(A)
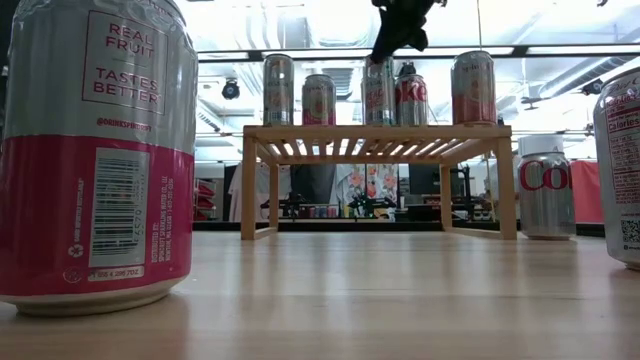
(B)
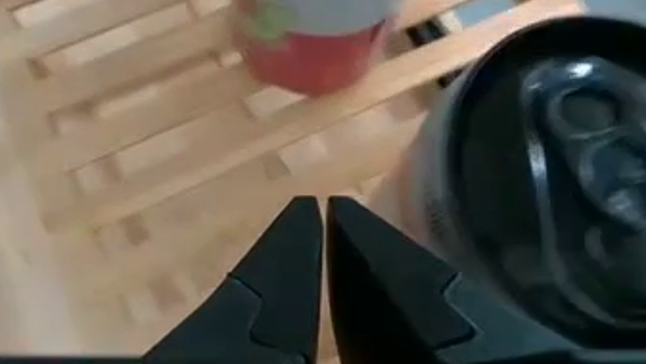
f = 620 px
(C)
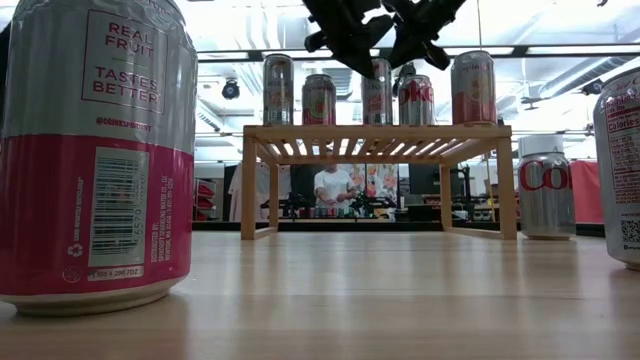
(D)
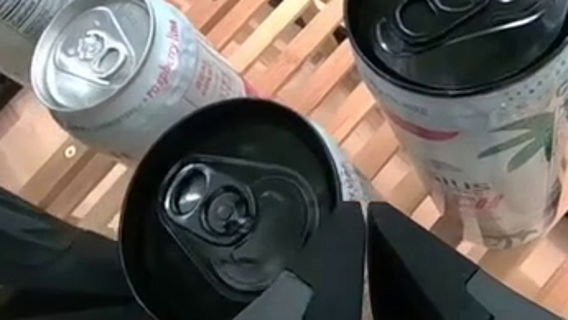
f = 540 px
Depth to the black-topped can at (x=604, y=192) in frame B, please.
4.4 inches.
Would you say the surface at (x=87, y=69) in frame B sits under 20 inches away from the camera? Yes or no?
Yes.
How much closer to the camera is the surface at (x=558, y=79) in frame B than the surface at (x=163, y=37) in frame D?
3.1 inches.
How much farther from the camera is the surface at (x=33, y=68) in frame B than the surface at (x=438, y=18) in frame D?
5.2 inches.
